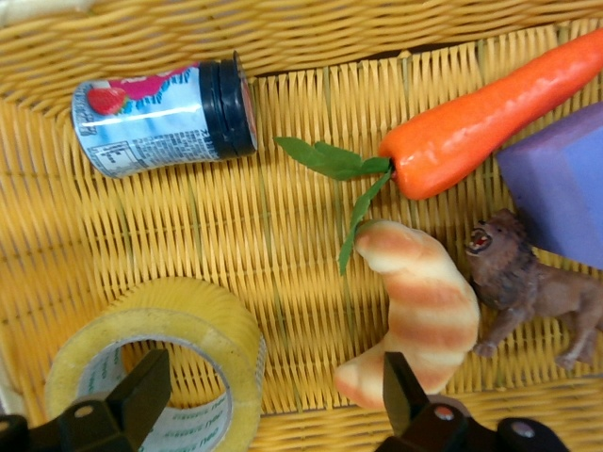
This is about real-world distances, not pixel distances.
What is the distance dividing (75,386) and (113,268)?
7.0cm

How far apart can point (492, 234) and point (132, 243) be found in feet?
0.692

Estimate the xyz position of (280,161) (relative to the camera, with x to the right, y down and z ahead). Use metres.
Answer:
(-0.014, -0.038, 0.213)

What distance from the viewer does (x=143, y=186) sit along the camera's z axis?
0.221 metres

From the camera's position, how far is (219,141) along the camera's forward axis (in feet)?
0.567

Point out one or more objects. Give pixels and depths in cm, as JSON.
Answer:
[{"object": "tape", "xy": [247, 348], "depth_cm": 19.8}, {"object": "toy lion", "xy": [529, 282], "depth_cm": 19.4}, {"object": "toy croissant", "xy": [420, 315], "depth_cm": 19.3}]

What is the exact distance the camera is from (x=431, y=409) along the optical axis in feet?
0.349

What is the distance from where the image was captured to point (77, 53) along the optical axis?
0.172 meters

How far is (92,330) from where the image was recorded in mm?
183

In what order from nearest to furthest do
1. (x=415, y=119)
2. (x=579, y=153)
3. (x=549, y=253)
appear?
(x=579, y=153) < (x=415, y=119) < (x=549, y=253)

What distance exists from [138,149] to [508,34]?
203 mm

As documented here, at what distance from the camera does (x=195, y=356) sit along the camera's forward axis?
241 mm

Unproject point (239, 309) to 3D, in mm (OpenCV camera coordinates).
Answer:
(-39, 50, 222)

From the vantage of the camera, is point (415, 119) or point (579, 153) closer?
point (579, 153)

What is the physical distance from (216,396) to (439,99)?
0.235 metres

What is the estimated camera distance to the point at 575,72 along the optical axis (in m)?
0.180

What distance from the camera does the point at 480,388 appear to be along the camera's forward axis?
0.237 metres

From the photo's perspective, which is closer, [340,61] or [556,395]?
[340,61]
